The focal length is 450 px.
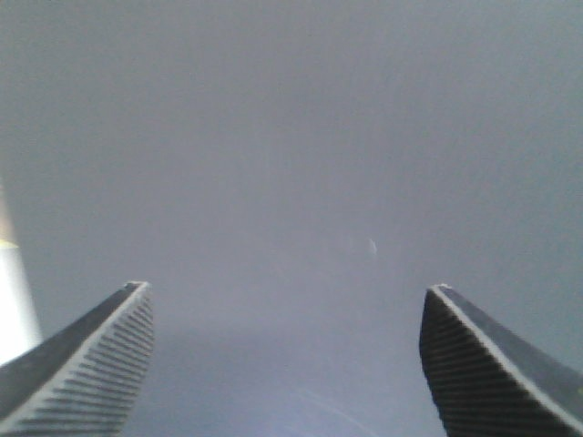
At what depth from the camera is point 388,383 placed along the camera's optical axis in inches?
12.02

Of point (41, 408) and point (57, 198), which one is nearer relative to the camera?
point (41, 408)

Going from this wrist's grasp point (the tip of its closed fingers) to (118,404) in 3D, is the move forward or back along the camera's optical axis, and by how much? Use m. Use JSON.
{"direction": "back", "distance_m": 0.026}

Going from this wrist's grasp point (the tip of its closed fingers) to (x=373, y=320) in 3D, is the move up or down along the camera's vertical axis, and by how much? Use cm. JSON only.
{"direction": "down", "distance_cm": 4.7}

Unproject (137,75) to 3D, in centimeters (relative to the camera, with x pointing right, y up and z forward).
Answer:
(-9.0, 7.5, 26.7)

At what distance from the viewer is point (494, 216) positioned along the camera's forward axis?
0.919 feet

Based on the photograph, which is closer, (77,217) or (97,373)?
(97,373)

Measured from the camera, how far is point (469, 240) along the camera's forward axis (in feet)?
0.925

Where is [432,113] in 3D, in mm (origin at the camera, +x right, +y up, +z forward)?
(87, 55, 275)

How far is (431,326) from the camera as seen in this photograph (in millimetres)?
110

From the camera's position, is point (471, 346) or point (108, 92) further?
point (108, 92)

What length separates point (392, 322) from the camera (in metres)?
0.297

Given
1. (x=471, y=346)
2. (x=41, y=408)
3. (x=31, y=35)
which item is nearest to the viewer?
(x=41, y=408)

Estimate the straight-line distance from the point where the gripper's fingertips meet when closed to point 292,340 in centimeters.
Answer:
19.1

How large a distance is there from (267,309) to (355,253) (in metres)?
0.070

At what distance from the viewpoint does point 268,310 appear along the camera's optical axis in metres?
0.299

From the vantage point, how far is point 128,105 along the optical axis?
0.890 feet

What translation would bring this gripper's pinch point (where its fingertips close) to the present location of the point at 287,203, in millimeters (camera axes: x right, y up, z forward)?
(-2, 30, 159)

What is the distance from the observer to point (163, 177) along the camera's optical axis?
11.03 inches

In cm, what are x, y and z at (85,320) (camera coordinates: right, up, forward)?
(-4.2, -2.4, 9.3)

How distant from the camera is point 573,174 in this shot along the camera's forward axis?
278 millimetres

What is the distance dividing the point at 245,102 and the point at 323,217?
0.278 feet

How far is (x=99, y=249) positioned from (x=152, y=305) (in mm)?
50

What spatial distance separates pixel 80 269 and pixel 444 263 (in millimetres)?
237

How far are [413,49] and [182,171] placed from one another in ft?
0.517

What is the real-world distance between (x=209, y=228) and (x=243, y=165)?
0.046m

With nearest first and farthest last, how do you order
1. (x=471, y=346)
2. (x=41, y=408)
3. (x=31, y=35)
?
(x=41, y=408) < (x=471, y=346) < (x=31, y=35)
